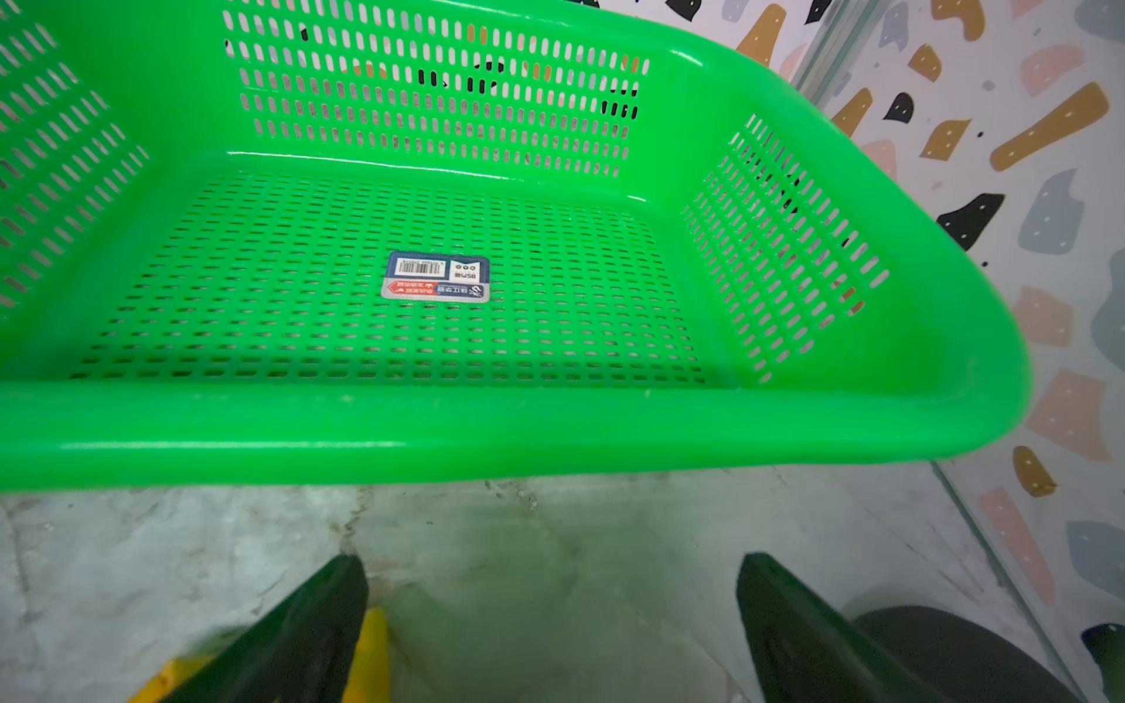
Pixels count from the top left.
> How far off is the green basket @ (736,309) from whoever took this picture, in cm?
22.2 cm
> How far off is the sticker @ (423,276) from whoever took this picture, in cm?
21.4 cm
